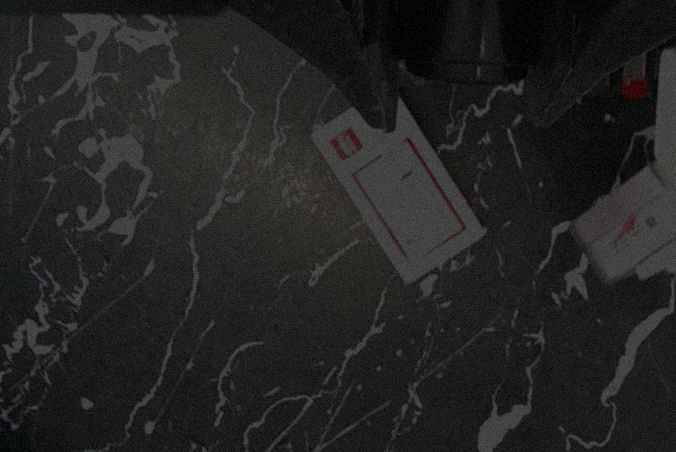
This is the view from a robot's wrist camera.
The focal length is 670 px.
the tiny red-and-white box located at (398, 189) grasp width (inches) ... 1.4
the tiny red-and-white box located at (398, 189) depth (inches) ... 10.1
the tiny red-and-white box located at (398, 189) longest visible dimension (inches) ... 2.7
